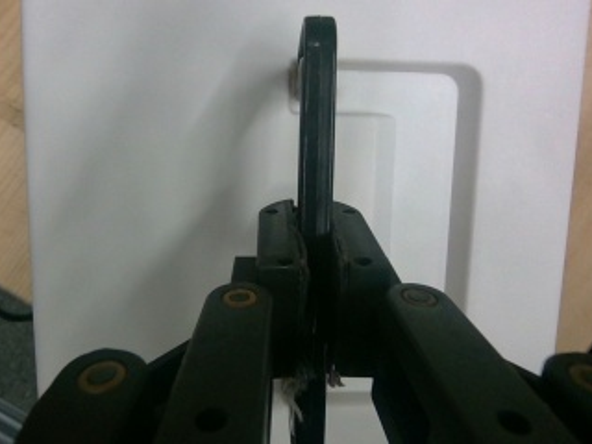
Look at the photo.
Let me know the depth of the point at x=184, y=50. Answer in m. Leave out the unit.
0.170
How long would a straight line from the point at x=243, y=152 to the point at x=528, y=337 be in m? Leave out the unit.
0.165
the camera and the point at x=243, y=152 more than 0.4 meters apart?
No.
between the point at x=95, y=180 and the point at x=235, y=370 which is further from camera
point at x=95, y=180
